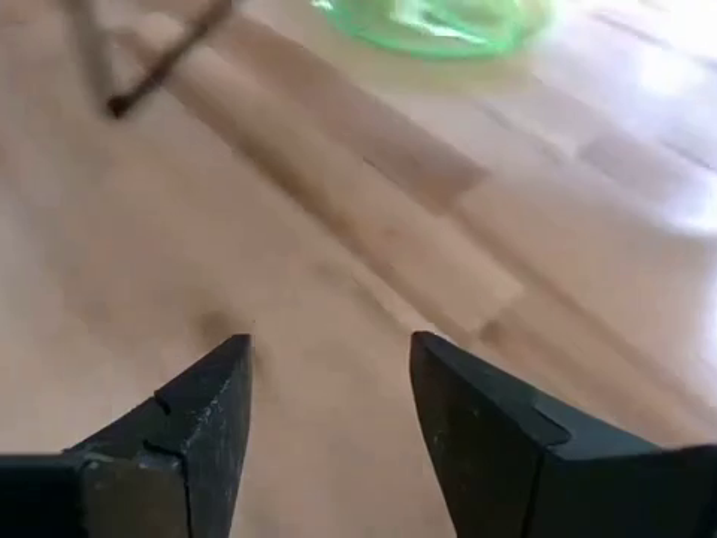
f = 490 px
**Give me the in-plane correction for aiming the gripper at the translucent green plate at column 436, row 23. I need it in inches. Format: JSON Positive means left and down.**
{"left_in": -3.3, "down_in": -3.8}

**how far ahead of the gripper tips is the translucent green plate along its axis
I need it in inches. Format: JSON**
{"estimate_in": 10.0}

